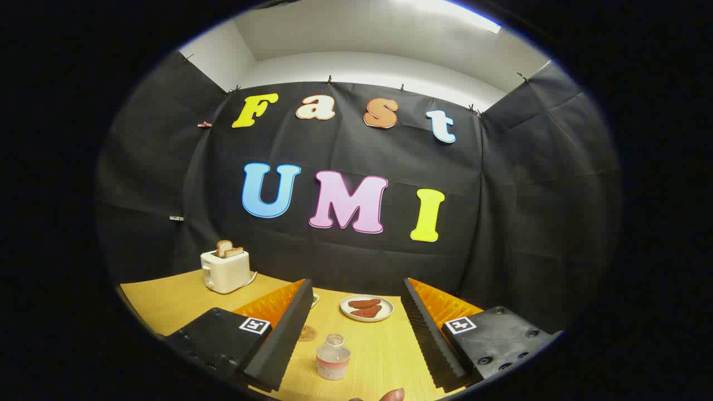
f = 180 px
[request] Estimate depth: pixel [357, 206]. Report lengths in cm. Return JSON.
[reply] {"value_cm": 80.4}
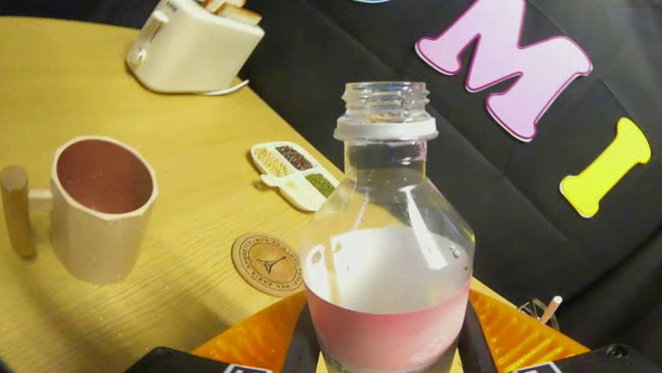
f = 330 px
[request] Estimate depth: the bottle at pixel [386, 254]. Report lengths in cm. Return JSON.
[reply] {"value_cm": 9.0}
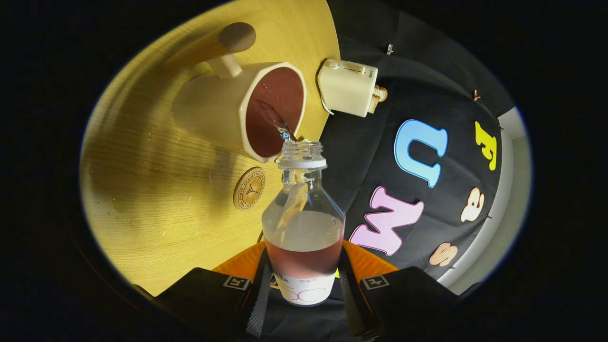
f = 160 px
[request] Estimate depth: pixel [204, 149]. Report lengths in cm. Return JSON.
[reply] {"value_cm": 15.5}
